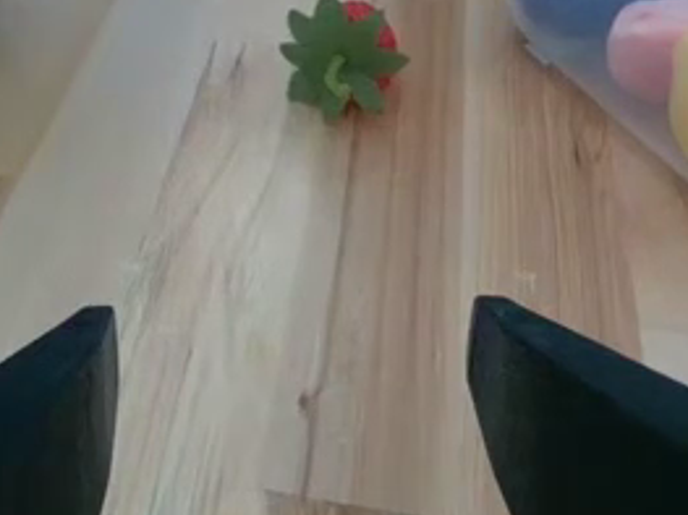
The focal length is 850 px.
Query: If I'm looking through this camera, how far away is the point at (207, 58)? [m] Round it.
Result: 0.29 m
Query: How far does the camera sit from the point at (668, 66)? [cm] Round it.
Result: 24 cm
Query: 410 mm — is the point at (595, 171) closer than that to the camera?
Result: yes
